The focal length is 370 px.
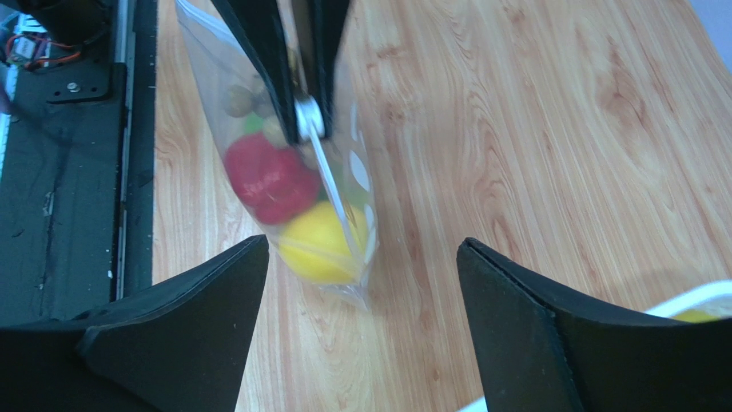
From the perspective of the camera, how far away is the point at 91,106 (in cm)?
42.2

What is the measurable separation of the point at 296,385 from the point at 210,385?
0.268 meters

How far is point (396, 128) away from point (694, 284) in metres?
0.350

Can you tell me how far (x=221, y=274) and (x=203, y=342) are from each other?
0.063 ft

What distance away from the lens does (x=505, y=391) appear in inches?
3.95

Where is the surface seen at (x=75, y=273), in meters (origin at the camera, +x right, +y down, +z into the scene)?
(-0.284, 0.068, 0.362)

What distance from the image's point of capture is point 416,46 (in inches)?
18.21

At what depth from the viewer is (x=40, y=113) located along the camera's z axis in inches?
16.32

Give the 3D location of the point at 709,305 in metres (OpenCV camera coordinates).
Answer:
(0.300, 0.087, 0.315)

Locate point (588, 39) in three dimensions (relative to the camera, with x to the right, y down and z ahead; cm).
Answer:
(29.4, -21.5, 47.4)

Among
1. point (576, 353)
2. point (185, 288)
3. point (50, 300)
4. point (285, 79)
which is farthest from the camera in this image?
point (50, 300)

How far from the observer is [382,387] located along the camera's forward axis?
339 mm

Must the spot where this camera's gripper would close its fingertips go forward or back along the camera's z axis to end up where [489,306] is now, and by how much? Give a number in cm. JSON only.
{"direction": "back", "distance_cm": 3.7}

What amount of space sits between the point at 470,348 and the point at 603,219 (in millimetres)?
204

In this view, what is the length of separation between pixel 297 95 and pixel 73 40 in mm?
446

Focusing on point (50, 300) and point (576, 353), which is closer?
point (576, 353)

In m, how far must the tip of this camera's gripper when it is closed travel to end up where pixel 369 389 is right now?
0.243

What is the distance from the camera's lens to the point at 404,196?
0.399 m

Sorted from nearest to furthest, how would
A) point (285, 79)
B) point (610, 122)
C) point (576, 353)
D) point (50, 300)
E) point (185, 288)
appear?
1. point (576, 353)
2. point (185, 288)
3. point (285, 79)
4. point (50, 300)
5. point (610, 122)

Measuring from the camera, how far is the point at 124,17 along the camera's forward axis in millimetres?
469

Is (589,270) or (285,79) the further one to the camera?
(589,270)

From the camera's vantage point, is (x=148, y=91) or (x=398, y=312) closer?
(x=398, y=312)

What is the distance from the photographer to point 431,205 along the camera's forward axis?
0.396 metres

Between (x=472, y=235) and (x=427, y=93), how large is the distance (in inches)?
7.01

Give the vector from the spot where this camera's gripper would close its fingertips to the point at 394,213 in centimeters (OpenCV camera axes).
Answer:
(3.6, -0.8, 24.3)

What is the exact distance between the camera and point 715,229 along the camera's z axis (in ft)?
1.296

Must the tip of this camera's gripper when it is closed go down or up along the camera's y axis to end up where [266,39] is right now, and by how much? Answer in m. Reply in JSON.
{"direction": "up", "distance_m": 0.072}
